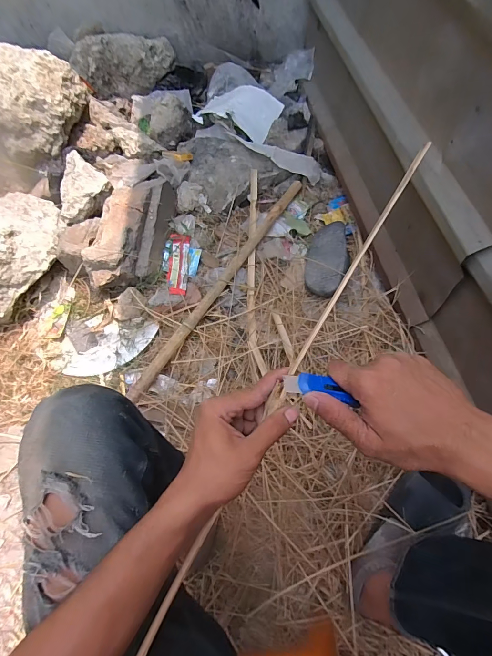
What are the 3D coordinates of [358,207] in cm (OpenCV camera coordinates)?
(32.8, -35.1, 98.1)

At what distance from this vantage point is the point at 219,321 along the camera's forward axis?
35.97 inches

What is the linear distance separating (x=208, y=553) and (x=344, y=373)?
24.29 inches

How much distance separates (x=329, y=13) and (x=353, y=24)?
0.560ft

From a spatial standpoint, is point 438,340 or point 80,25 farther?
point 80,25

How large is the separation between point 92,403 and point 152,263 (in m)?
0.653

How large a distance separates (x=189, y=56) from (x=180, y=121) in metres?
0.361

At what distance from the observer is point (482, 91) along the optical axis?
532 millimetres

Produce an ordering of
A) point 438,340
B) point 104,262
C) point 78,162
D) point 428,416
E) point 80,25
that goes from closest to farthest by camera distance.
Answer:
1. point 428,416
2. point 438,340
3. point 104,262
4. point 78,162
5. point 80,25

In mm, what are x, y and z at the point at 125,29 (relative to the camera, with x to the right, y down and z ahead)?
(-428, -1058, 1196)

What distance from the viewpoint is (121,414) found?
1.199 feet

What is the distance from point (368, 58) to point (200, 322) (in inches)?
30.88

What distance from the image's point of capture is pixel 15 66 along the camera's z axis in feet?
3.125

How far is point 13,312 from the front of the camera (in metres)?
0.928

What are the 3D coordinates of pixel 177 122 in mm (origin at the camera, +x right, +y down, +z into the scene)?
(-226, -681, 1117)

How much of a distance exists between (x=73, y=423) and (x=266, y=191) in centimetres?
95.7

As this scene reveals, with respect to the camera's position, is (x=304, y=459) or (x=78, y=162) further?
(x=78, y=162)

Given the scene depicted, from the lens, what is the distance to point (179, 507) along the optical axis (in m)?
0.289

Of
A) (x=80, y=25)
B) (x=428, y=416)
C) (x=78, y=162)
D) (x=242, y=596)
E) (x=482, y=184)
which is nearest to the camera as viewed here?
(x=428, y=416)

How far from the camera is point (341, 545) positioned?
2.178 feet

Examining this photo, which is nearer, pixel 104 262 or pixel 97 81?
pixel 104 262

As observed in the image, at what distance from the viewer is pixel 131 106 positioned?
1.224 m

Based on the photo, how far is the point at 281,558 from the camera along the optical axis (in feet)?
2.179
